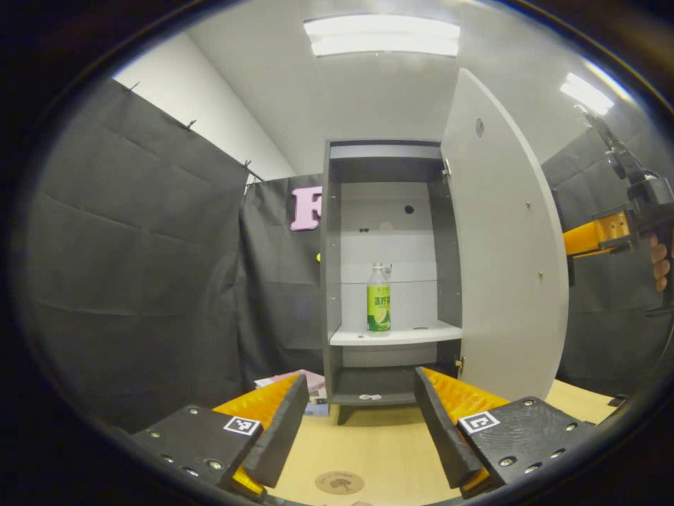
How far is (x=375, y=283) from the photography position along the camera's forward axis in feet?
1.958

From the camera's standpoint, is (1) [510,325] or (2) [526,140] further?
(1) [510,325]

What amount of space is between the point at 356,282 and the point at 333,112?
2325 millimetres

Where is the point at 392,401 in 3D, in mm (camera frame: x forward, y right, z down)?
(463, 138, 453)

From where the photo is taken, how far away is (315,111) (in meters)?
2.076

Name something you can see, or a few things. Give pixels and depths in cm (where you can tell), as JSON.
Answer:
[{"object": "round brown coaster", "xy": [339, 482]}, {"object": "wooden table", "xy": [390, 450]}, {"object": "grey cabinet", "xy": [334, 246]}, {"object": "green label", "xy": [379, 299], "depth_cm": 58.2}]

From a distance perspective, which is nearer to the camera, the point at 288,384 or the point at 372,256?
the point at 288,384

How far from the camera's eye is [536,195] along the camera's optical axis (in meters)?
0.232

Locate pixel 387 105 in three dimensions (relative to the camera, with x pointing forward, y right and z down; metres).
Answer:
(1.892, 0.512, -1.834)

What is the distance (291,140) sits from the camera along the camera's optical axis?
8.757 feet

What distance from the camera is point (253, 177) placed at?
1.691 metres

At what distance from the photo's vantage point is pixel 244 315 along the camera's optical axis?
116.7 centimetres

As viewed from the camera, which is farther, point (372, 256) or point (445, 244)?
point (372, 256)

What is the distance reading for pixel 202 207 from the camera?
106.7cm

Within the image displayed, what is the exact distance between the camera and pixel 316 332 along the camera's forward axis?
42.85 inches

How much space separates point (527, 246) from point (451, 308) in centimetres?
41.7

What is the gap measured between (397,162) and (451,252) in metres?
0.381

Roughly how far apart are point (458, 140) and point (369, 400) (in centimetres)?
84.7
